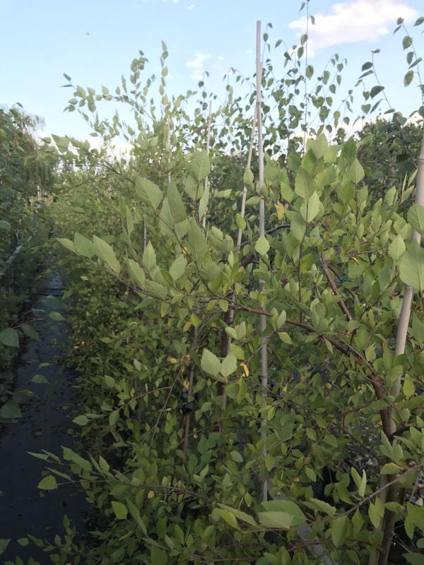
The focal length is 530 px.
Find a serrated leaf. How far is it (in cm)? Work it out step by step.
Pixel: (106, 253)
Edges: (93, 236), (119, 271)
Span in the image = √((119 - 93)² + (271 - 236)²) = 44 px
Actual span ≈ 7.1 cm
Depth = focal length × actual span / span in the image = 530 × 7.1 / 44 = 85.5 cm
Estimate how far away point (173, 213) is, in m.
0.845
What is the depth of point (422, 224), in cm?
80.7
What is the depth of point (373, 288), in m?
0.950
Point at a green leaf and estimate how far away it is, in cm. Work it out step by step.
Pixel: (197, 241)
Edges: (192, 220), (201, 262)
Span in the image = √((201 - 192)² + (262 - 220)²) = 43 px
Actual span ≈ 6.8 cm
Depth = focal length × actual span / span in the image = 530 × 6.8 / 43 = 83.8 cm
